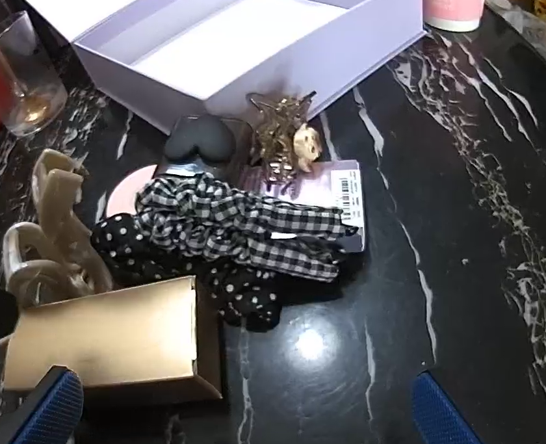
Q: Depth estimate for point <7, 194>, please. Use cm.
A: 29.6 centimetres.
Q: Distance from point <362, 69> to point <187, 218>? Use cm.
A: 18.2 centimetres.
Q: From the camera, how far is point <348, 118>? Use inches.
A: 10.0 inches.
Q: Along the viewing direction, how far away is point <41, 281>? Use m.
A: 0.168 metres.
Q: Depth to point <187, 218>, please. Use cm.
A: 16.6 centimetres.
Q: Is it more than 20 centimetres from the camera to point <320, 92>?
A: Yep.
